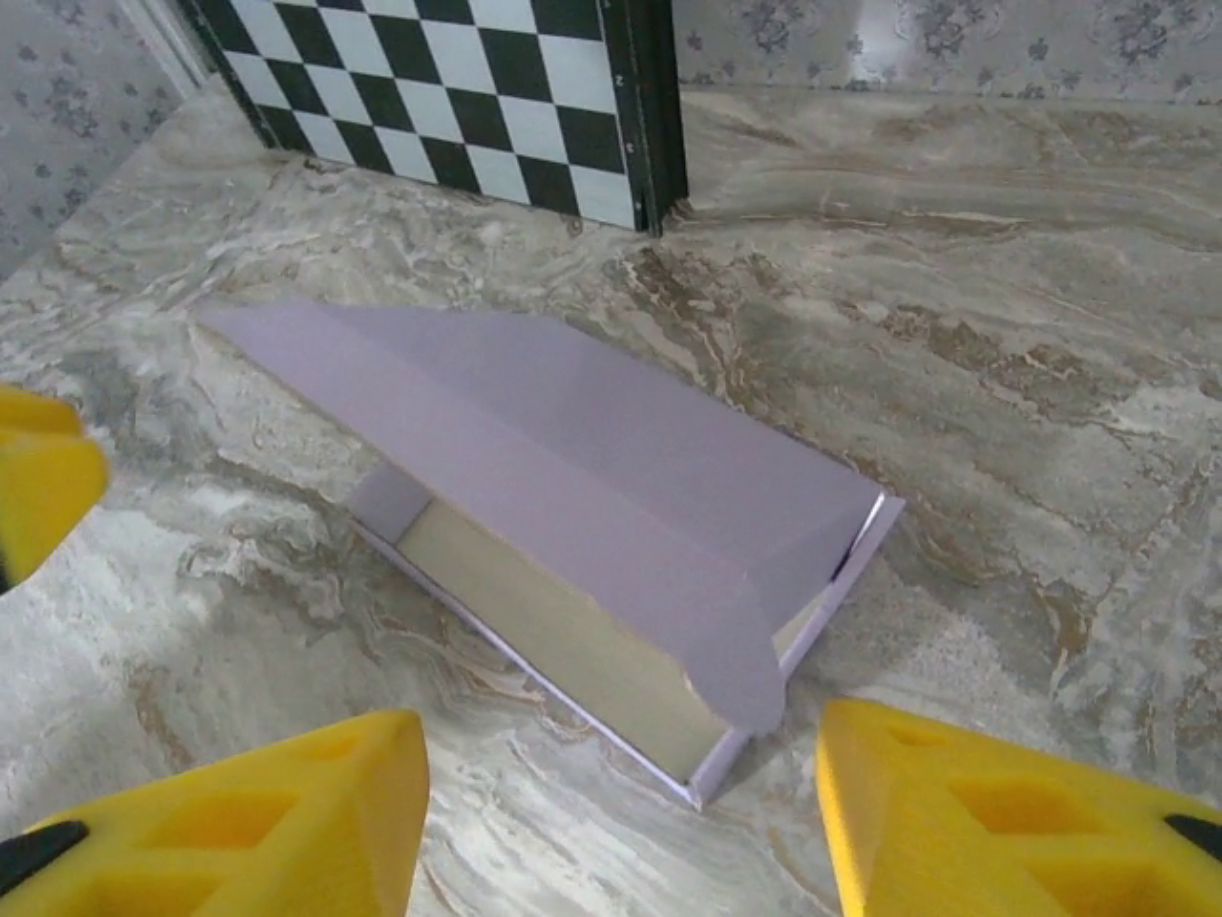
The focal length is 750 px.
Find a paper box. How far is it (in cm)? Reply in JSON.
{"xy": [655, 549], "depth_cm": 18.6}
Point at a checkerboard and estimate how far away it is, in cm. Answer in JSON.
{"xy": [485, 96], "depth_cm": 44.0}
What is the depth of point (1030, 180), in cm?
44.0
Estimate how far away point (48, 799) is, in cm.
33.0
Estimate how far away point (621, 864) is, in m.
0.280
